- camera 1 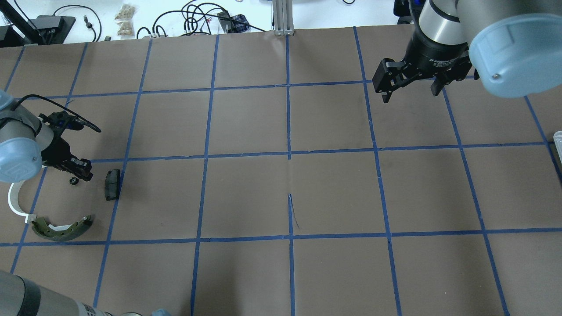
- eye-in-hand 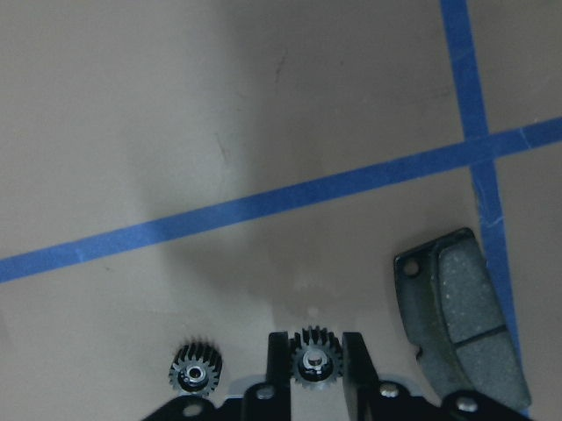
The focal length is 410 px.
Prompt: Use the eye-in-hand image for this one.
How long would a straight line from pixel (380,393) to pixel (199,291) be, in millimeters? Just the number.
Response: 91

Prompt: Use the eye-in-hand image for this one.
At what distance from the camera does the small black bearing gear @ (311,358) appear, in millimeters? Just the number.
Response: 152

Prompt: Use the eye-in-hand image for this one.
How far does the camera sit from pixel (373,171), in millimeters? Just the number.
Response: 166

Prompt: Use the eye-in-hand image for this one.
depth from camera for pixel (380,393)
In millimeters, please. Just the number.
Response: 112

